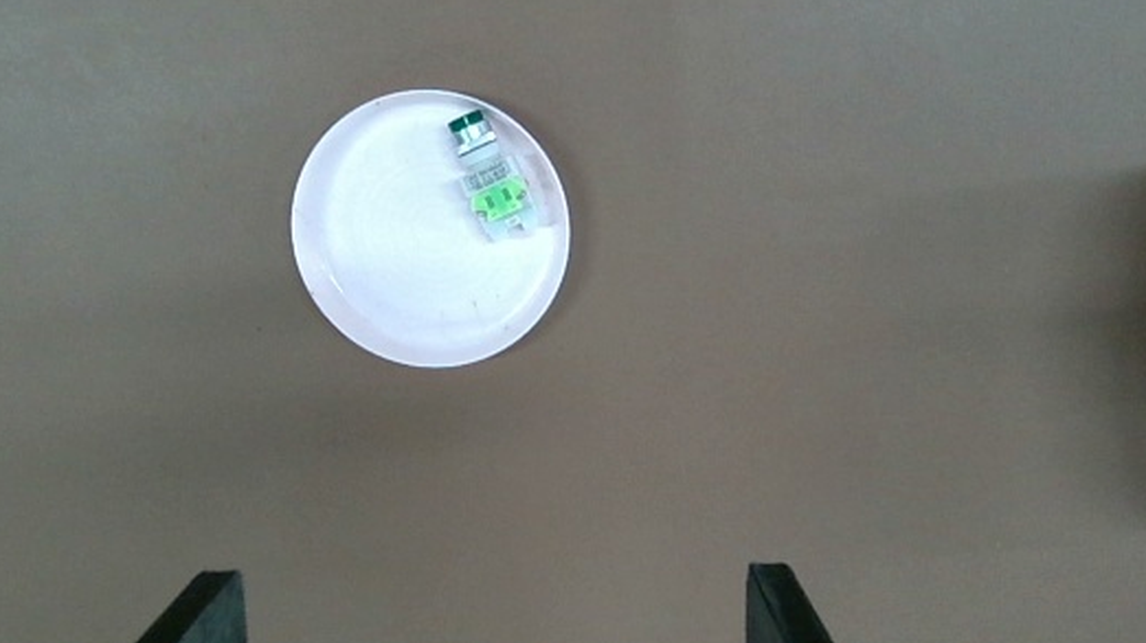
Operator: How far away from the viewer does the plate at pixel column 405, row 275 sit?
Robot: 0.582 m
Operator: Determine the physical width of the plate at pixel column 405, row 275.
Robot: 0.186 m
